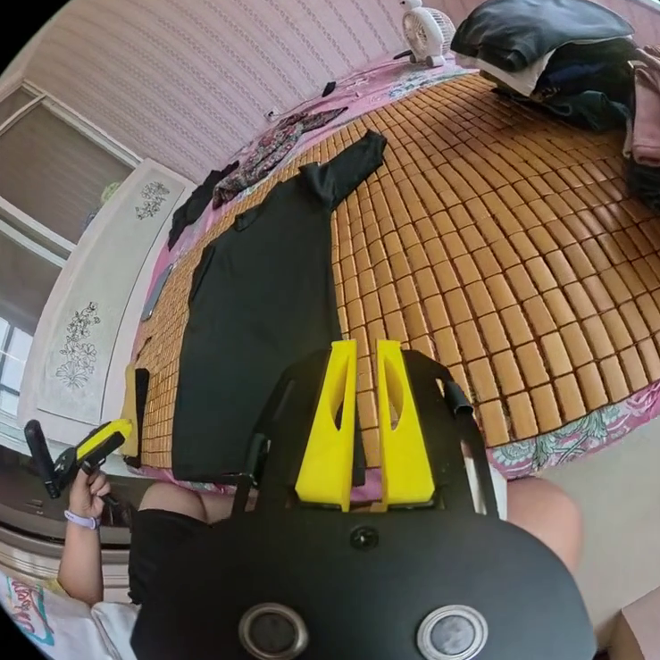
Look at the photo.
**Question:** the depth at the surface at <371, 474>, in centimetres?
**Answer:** approximately 22.2cm

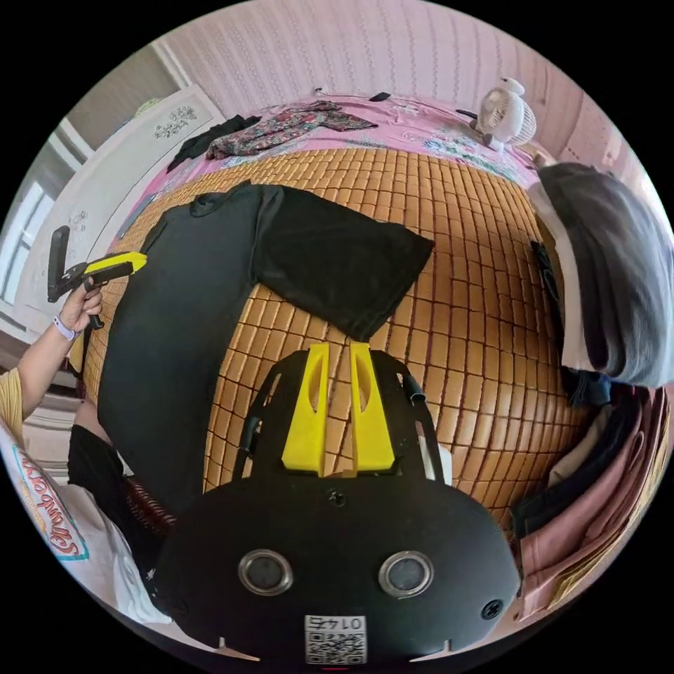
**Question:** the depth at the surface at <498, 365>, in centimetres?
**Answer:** approximately 18.8cm

